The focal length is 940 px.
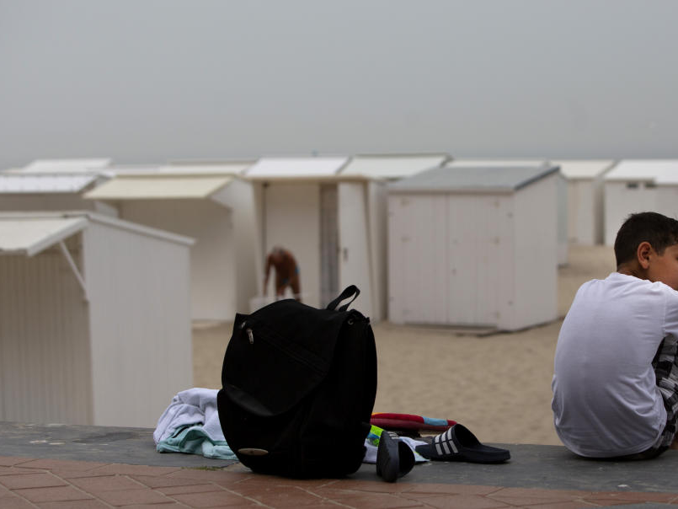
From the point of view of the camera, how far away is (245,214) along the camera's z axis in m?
16.4

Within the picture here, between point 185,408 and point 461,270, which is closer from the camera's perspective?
point 185,408

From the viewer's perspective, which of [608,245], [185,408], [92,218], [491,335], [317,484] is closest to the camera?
[317,484]

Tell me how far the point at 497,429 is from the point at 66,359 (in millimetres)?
4310

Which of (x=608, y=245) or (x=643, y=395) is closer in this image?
(x=643, y=395)

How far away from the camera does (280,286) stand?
15.3m

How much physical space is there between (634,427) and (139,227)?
6004 mm

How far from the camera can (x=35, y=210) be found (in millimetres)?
16366

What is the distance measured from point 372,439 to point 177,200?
12.7 meters

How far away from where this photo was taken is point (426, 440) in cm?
372

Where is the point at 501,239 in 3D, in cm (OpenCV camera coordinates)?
(255, -23, 1466)

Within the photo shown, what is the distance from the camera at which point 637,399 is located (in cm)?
325

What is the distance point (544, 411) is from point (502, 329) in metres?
4.67

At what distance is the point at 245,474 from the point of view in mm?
3246

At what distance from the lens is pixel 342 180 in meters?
15.6

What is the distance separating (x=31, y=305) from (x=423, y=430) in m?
5.02

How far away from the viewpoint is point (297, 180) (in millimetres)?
16211

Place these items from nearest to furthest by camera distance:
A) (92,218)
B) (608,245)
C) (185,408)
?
(185,408) → (92,218) → (608,245)

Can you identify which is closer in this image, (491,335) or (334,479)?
(334,479)

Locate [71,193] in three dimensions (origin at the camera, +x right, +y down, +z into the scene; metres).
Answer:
(-4.64, -1.06, 16.27)

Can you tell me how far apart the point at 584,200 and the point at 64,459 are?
89.9 feet

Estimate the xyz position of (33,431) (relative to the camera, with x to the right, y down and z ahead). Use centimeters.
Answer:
(-135, 78, 415)

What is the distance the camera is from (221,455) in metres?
3.53
